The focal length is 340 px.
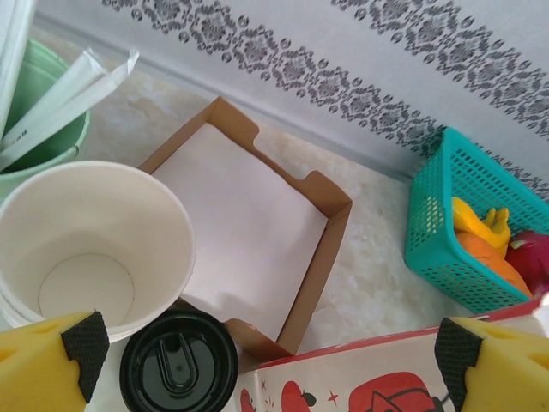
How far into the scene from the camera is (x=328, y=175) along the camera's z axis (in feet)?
1.671

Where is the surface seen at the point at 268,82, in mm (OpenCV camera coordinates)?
(0, -183, 488)

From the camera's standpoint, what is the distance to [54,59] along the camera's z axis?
0.650 feet

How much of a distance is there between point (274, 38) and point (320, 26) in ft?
0.193

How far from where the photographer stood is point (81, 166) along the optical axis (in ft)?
0.560

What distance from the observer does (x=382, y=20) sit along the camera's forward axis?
409 millimetres

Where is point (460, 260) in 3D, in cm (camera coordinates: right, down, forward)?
(23.0, 6.2, 40.3)

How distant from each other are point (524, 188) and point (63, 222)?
683mm

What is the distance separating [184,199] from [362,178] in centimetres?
30.8

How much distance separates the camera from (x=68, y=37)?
41.5cm

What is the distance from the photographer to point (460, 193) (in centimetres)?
61.0

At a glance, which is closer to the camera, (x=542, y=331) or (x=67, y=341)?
(x=67, y=341)

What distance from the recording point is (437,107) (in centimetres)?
51.7

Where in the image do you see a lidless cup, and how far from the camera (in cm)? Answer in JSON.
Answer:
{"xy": [94, 232], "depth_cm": 22.3}

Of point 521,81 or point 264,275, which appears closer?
point 264,275

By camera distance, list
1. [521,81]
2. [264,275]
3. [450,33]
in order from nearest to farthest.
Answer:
[264,275], [450,33], [521,81]

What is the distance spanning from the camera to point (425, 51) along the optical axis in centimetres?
44.0

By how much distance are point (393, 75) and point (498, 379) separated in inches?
18.74
